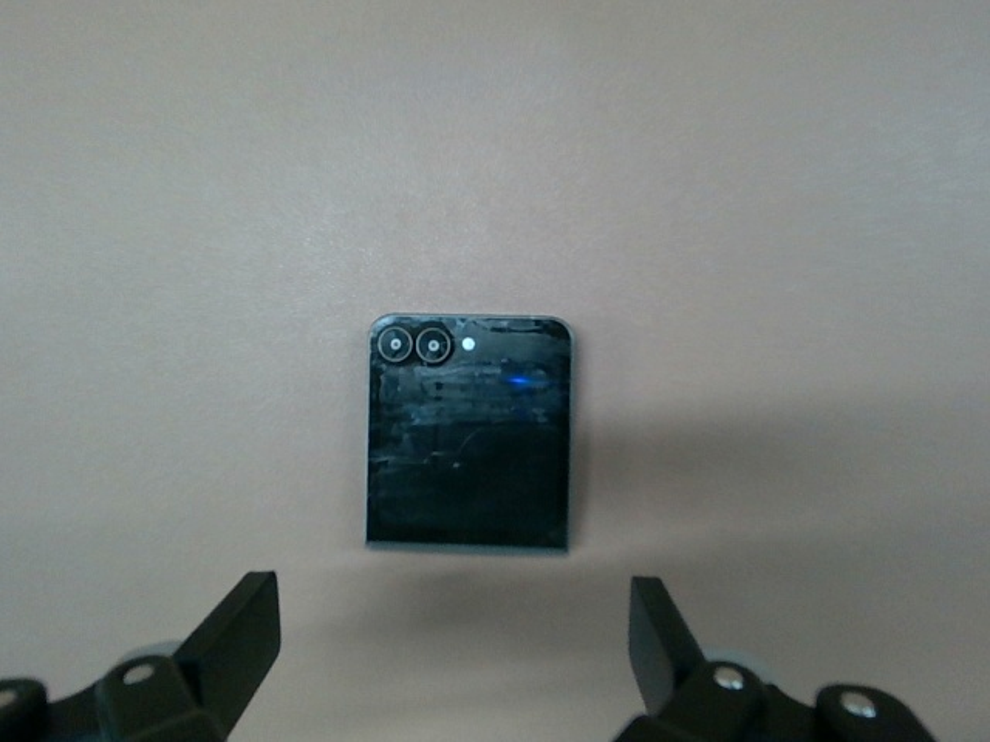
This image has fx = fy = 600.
Estimate the distance between the fingertips and the phone.
Options: 11.0 cm | 18.0 cm | 29.6 cm | 6.7 cm
6.7 cm
